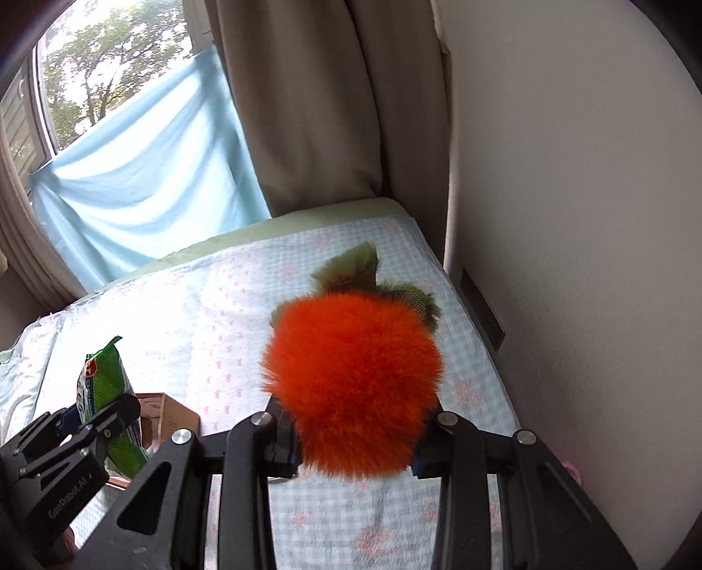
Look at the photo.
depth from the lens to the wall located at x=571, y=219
I'd say 11.7 inches.

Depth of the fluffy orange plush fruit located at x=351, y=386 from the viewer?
2.9 inches, roughly.

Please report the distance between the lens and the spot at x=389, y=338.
About 3.3 inches.

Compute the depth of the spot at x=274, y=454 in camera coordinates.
About 2.6 inches from the camera.

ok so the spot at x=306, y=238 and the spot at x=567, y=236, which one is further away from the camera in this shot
It would be the spot at x=306, y=238.

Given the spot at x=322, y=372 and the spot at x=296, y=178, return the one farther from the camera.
Farther: the spot at x=296, y=178

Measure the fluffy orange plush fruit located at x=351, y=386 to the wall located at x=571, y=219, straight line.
About 16.9 inches apart.

